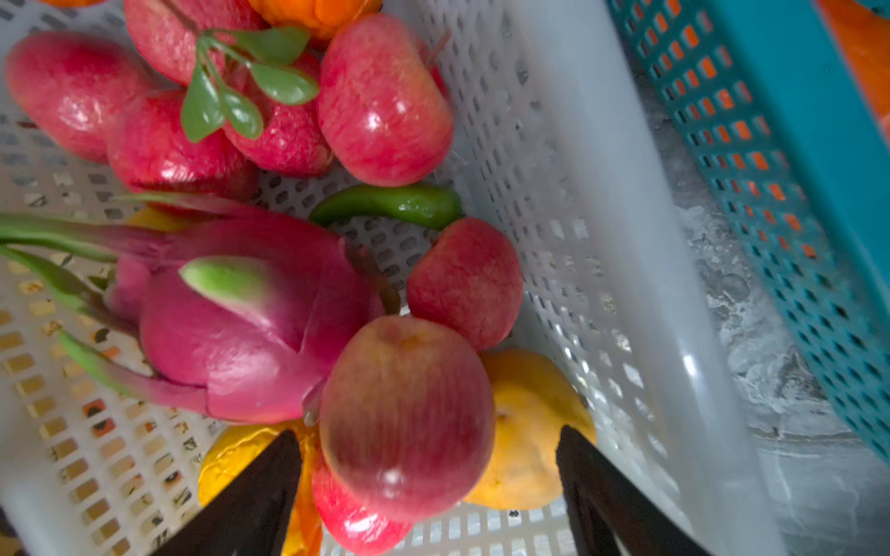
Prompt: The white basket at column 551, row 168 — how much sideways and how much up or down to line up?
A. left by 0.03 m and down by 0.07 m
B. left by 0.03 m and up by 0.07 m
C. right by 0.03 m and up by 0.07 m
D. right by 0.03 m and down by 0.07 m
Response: C

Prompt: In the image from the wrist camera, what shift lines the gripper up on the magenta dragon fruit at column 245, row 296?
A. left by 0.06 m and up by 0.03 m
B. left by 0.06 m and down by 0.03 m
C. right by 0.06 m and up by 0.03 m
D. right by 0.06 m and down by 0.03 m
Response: A

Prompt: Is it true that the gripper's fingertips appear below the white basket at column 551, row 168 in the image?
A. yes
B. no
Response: A

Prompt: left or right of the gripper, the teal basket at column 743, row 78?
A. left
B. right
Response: B

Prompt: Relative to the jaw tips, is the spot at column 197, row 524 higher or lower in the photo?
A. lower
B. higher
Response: A

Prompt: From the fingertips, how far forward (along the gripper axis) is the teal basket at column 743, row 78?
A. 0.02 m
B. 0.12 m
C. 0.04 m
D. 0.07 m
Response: C

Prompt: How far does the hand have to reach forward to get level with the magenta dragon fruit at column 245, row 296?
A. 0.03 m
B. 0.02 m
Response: A

